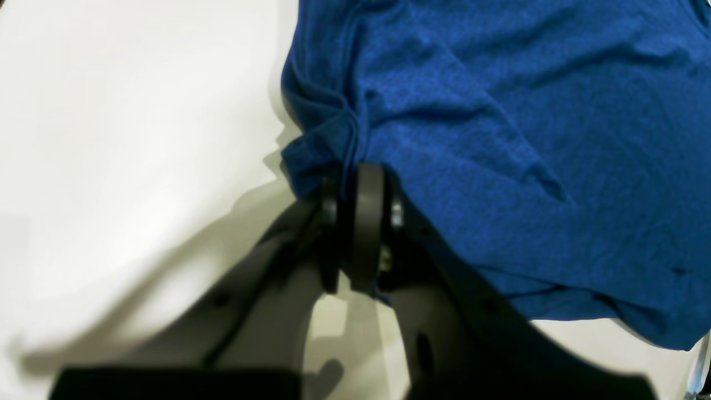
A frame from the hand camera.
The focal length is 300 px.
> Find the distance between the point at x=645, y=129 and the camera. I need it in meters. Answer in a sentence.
The camera sees the point at x=645, y=129 at a depth of 0.200 m.
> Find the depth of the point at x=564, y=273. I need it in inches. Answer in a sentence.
The point at x=564, y=273 lies at roughly 6.5 in from the camera.
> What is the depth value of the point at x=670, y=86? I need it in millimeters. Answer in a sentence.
Relative to the camera, the point at x=670, y=86 sits at a depth of 209 mm.
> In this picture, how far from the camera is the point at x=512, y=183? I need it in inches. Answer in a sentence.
The camera is separated from the point at x=512, y=183 by 6.2 in.
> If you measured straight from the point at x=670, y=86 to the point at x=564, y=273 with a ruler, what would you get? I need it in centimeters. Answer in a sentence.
Taking depth into account, the point at x=670, y=86 and the point at x=564, y=273 are 16.7 cm apart.
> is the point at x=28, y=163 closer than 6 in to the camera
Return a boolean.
true
